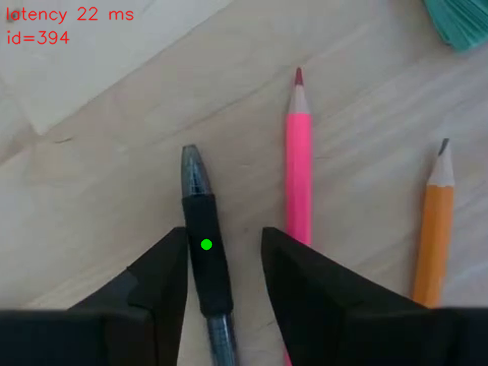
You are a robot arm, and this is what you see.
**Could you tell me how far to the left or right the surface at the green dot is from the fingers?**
Left: 0.7 centimeters.

